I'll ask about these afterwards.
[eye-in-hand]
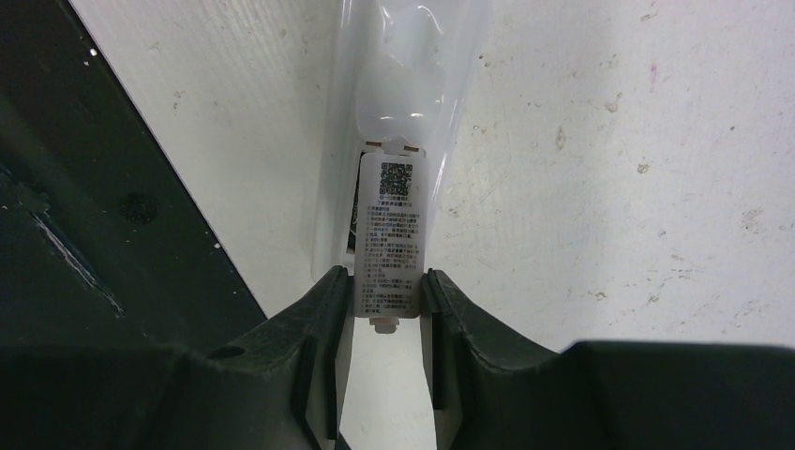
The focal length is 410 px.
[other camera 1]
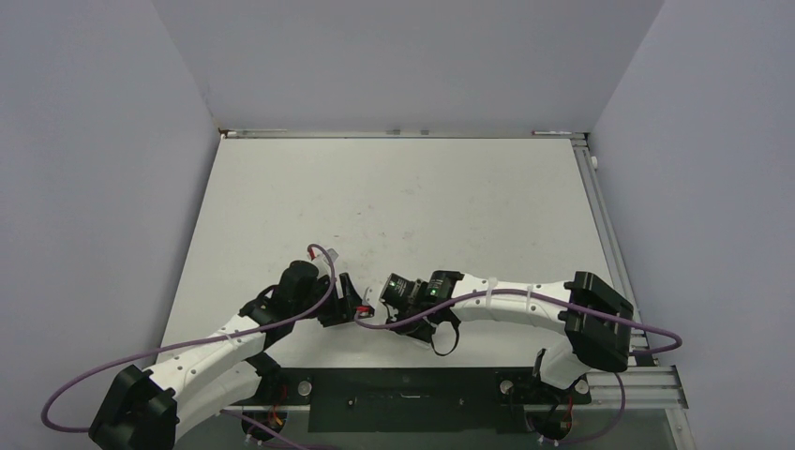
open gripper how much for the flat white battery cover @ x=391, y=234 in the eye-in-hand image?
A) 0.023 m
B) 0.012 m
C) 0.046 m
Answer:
A
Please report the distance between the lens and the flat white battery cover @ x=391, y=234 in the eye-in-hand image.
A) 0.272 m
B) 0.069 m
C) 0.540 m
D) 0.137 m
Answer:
D
